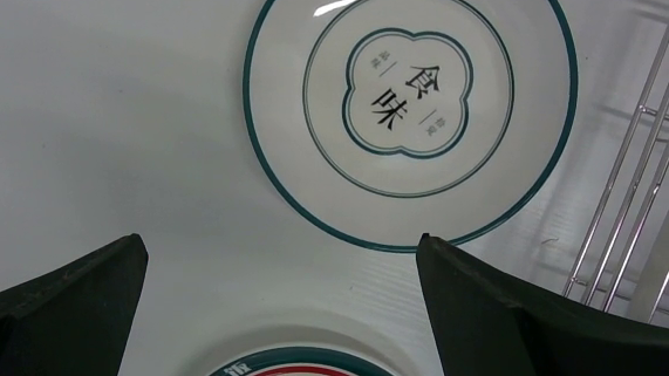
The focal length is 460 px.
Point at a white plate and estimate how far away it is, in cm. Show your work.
Pixel: (410, 70)
Opposite edges: (245, 112), (575, 53)
Size in pixels = sqrt((575 - 245)**2 + (112 - 53)**2) = 335 px
Real size ~ 20.3 cm
Distance from the camera = focal length * real size / size in pixels = 460 * 20.3 / 335 = 27.9 cm
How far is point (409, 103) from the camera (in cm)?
29.2
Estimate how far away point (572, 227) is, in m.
0.30
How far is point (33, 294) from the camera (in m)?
0.10
